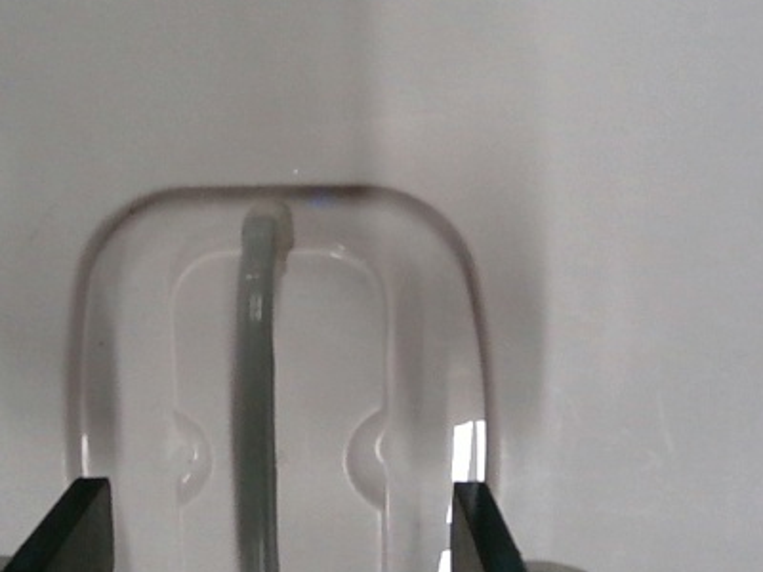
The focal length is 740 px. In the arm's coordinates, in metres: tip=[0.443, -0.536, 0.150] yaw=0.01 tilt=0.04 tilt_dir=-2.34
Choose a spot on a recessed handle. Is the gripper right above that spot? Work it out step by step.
Recessed handle: at (262, 437)
Going straight down, the gripper lands at: (282, 521)
Offset right in the image: about -0.004 m
Offset up in the image: about 0.021 m
Image right, in the arm's axes = (cos(yaw), sin(yaw)) = (cos(0.01), sin(0.01)) = (1.000, 0.010)
Image up, in the arm's axes = (-sin(yaw), cos(yaw)) = (-0.010, 1.000)
Move = offset right * image right + offset up * image up = -0.004 * (1.000, 0.010) + 0.021 * (-0.010, 1.000) = (-0.004, 0.021) m
Target = tip + move = (0.443, -0.536) + (-0.004, 0.021) = (0.439, -0.515) m
Distance to move = sqrt((-0.004)^2 + 0.021^2) = 0.021 m
Lined up (within 0.02 m)? 0.021 >= 0.02, so no
